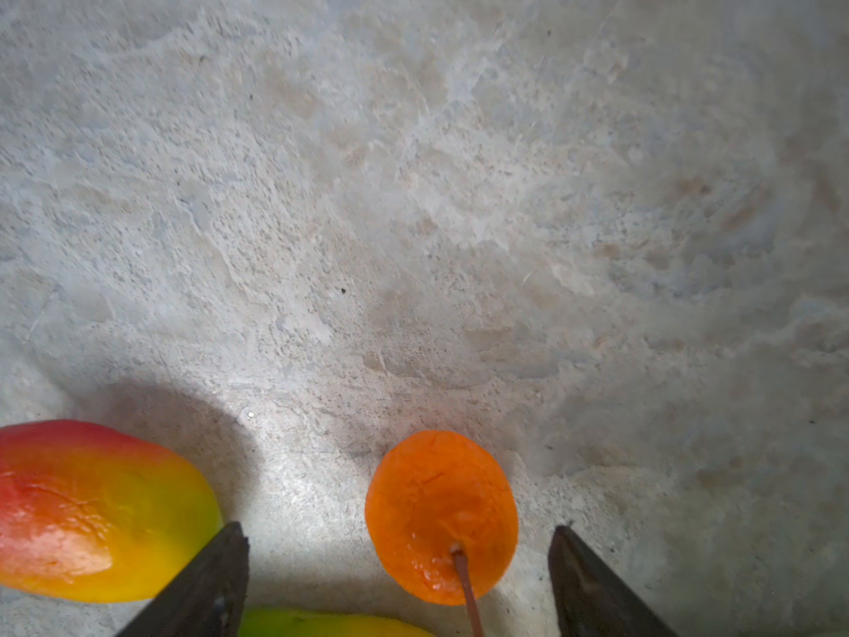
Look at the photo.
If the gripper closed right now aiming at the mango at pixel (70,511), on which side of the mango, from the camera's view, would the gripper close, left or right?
Right.
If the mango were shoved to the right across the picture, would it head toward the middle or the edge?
The middle.
